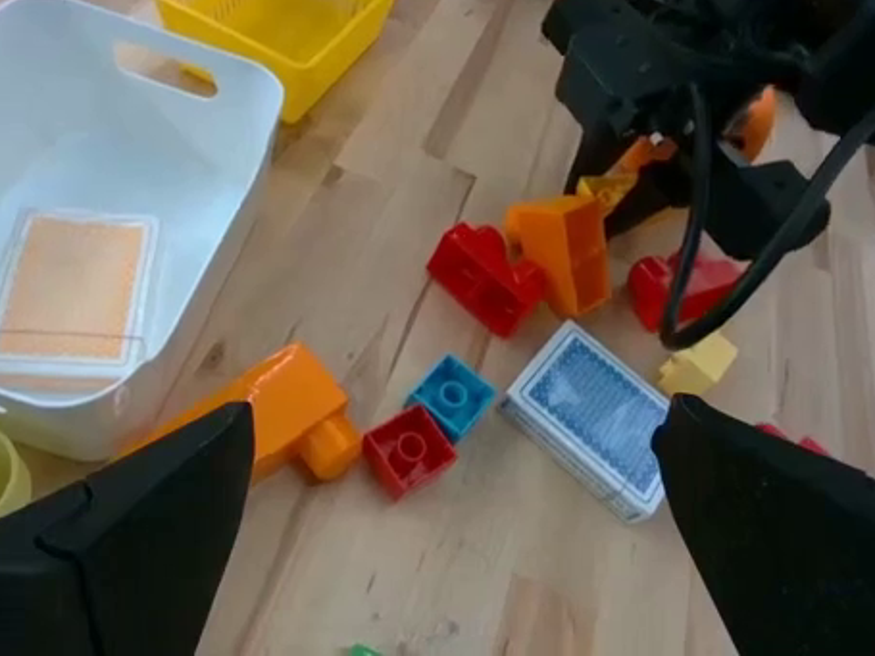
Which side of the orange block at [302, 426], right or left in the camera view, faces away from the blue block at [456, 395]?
left
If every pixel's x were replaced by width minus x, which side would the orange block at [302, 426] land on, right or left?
right
